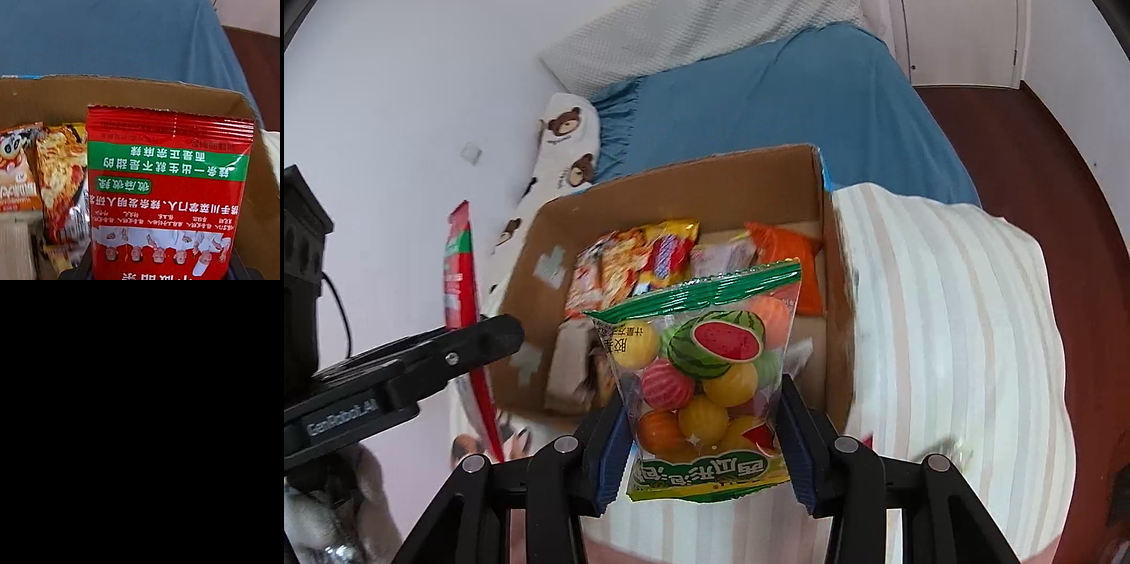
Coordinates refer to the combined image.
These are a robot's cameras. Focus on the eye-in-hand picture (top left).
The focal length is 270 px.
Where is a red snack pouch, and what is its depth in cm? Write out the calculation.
Position in the image: (170, 227)
Edge pixels: (90, 246), (230, 253)
Size in pixels = sqrt((230 - 90)^2 + (253 - 246)^2) = 140 px
Physical size ≈ 5.1 cm
Depth = focal length * physical size / size in pixels = 270 * 5.1 / 140 = 9.8 cm
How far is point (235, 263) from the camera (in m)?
0.100
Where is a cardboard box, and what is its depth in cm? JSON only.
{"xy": [113, 87], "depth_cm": 30.4}
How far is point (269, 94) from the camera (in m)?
1.644
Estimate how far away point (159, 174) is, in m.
0.089
